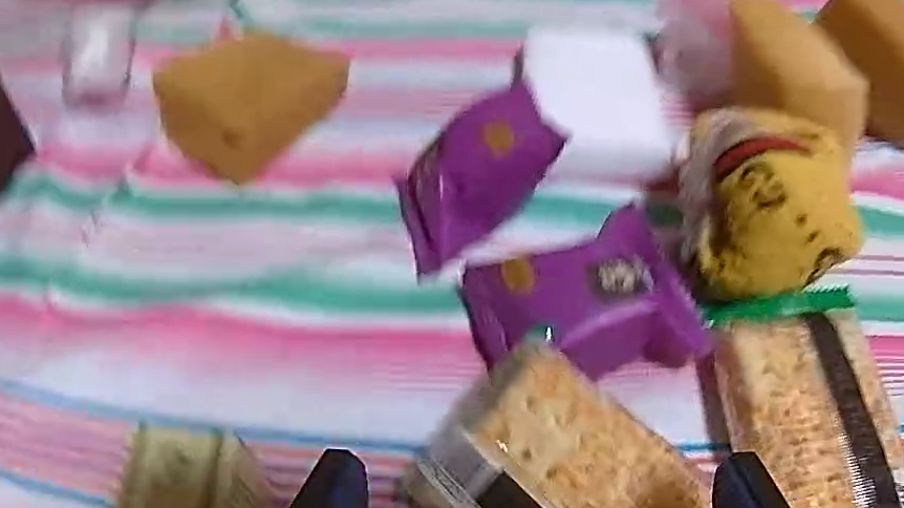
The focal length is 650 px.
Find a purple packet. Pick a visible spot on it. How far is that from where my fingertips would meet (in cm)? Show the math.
Where the fingertips would meet: pixel (542, 466), depth ≈ 12.9 cm
Purple packet: pixel (614, 304), depth ≈ 17.5 cm
Ahead = object depth - fingertip depth = 17.5 - 12.9 = 4.6 cm
Right of the fingertips ≈ 2.0 cm
Down from the fingertips ≈ -3.2 cm
Straight-line distance = √(ahead² + right² + down²) = √(4.6² + 2.0² + (-3.2)²) = 5.9 cm
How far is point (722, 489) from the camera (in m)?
0.109
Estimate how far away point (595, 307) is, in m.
0.174
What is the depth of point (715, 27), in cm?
26.1
